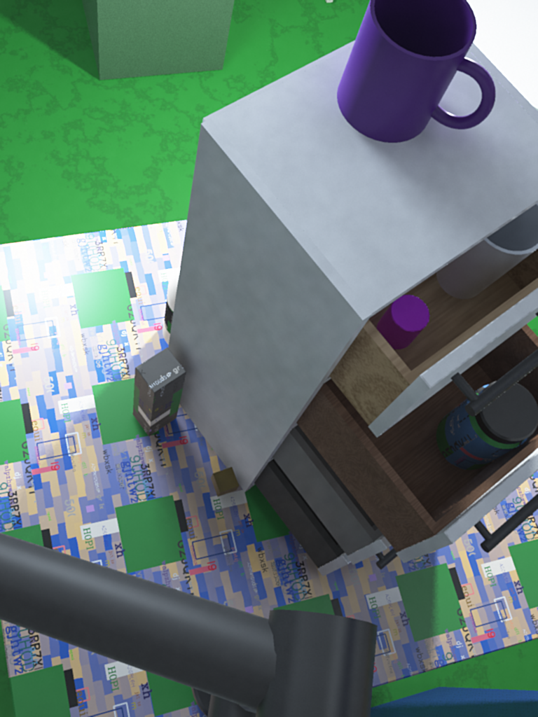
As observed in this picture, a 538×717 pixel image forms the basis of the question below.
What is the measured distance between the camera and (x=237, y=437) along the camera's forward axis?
38.51 inches

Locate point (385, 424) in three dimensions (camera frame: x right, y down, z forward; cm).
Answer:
(9.6, 5.5, 65.6)

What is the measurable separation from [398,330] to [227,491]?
47.4 cm

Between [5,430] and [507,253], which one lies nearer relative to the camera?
[507,253]

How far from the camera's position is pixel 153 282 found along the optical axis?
1185mm

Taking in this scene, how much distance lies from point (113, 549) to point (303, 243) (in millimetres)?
611

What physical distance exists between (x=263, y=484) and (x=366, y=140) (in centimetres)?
55.6

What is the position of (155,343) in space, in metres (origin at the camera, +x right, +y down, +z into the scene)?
(-0.165, -0.022, 1.150)

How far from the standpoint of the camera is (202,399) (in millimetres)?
1014

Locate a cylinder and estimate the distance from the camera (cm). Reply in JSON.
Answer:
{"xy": [403, 321], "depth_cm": 68.0}

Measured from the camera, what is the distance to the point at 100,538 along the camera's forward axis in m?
1.038

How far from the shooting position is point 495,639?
1.078m

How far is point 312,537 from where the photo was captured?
1.005 meters

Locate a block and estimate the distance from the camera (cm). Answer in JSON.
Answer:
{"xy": [224, 482], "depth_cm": 106.5}

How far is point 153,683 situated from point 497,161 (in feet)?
2.414

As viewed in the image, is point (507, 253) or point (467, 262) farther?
point (467, 262)

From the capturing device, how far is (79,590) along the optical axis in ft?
2.042

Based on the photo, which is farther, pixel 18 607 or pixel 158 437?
pixel 158 437

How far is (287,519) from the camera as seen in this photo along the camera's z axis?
105.4 centimetres
